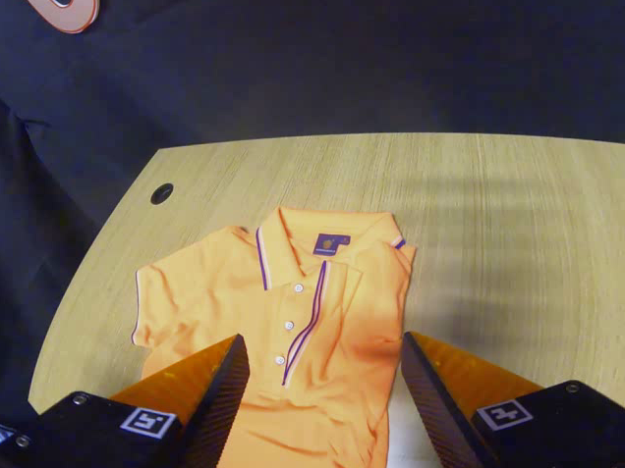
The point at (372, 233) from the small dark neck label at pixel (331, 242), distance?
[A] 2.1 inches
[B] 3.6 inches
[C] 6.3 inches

A

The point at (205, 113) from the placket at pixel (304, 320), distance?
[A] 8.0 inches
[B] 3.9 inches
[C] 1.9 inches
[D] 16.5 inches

D

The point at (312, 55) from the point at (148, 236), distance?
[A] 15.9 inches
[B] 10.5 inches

A

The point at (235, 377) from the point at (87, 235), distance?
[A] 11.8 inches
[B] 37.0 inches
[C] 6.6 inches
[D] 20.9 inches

B

